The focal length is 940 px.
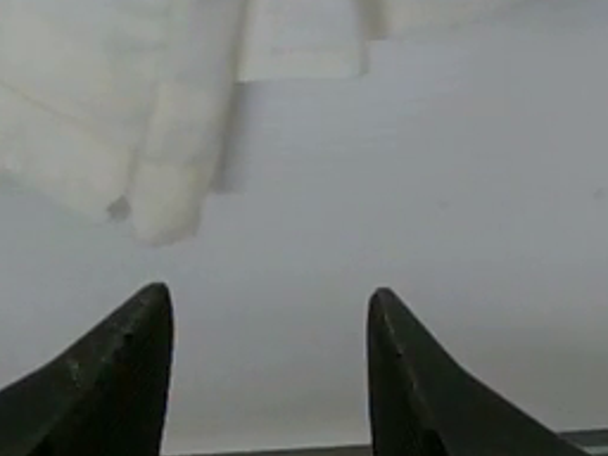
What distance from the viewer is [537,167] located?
0.28 metres

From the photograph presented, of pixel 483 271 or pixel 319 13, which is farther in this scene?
pixel 483 271

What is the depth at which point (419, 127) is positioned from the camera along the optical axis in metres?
0.27

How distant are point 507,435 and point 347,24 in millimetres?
179

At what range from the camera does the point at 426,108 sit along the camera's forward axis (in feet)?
0.88

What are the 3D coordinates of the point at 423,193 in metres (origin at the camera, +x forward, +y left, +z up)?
(0.289, -0.037, 0.011)

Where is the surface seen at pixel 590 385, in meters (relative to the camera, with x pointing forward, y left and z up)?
(0.345, -0.105, -0.058)

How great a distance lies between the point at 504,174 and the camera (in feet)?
0.92

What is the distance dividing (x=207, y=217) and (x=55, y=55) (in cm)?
7.2

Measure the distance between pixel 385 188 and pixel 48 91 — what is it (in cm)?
10.6

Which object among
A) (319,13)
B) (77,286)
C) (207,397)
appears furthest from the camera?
(207,397)

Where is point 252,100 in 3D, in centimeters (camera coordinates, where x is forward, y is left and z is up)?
(27.2, 1.5, 3.7)

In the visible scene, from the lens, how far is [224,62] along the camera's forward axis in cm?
26.3

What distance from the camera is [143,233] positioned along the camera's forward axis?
12.35 inches

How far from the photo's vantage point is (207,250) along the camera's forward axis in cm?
31.6

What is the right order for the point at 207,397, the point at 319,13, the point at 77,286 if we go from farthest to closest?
the point at 207,397
the point at 77,286
the point at 319,13

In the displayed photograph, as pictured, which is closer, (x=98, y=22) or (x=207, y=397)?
(x=98, y=22)

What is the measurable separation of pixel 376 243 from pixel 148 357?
0.610 feet

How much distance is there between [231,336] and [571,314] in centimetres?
12.1

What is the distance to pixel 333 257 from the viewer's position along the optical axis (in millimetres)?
312

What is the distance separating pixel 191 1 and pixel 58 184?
85mm

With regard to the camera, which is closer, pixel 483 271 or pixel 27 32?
pixel 27 32

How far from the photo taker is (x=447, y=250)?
0.30 meters
